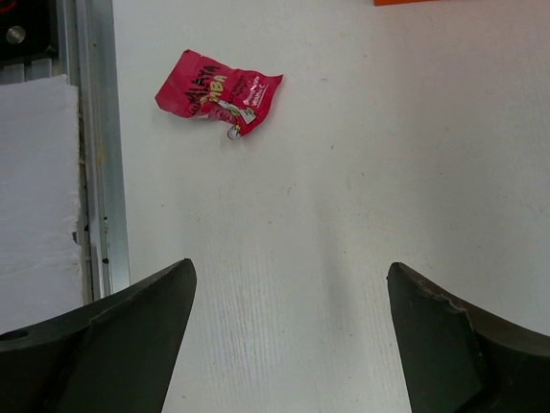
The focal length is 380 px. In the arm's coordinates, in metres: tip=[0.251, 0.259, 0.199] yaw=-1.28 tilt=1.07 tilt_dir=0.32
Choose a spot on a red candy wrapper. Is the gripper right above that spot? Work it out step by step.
Red candy wrapper: pixel (203, 88)
Where the gripper would land: (309, 287)
Gap right in the picture ≈ -0.100 m
Gap up in the picture ≈ 0.185 m
Picture right, in the arm's axes = (cos(yaw), sin(yaw)) = (cos(-1.28), sin(-1.28)) = (0.287, -0.958)
Picture up, in the arm's axes = (-sin(yaw), cos(yaw)) = (0.958, 0.287)
Move = gap right × picture right + gap up × picture up = -0.100 × (0.287, -0.958) + 0.185 × (0.958, 0.287) = (0.149, 0.149) m
New position = tip + move = (0.251, 0.259) + (0.149, 0.149) = (0.400, 0.408) m
Distance to move = √(0.149² + 0.149²) = 0.211 m
Lined up (within 0.02 m)? 0.211 ≥ 0.02, so no
